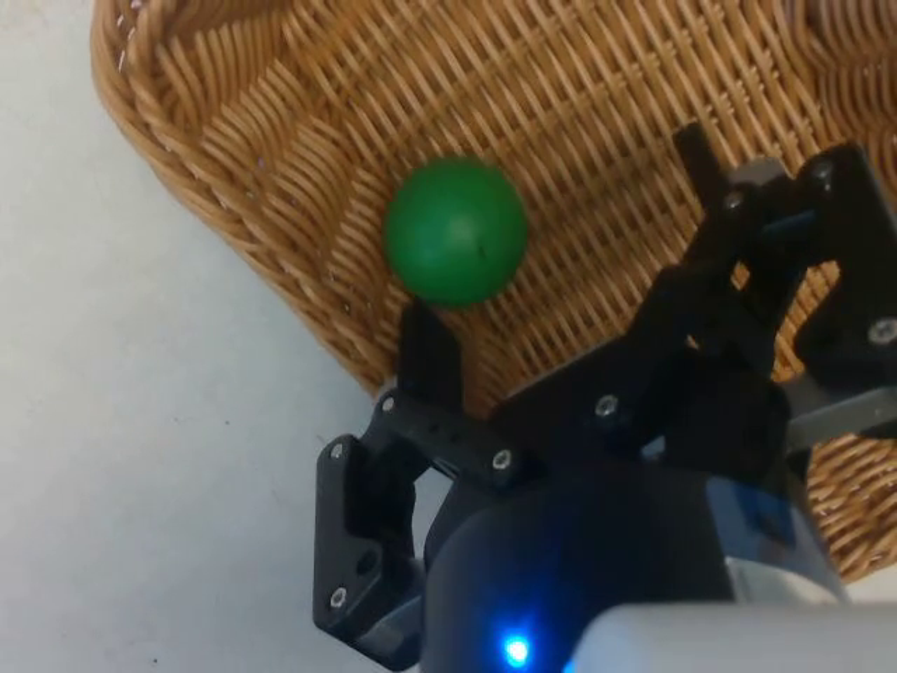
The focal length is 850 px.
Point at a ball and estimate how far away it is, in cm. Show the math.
Pixel: (457, 230)
Opposite edges: (455, 157), (455, 307)
Size in pixels = 307 − 157 = 150 px
Physical size ≈ 4.6 cm
Distance from the camera = focal length × physical size ÷ size in pixels = 850 × 4.6 ÷ 150 = 26.1 cm
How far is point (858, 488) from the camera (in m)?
0.32
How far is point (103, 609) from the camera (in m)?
0.41
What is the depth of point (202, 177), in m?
0.22
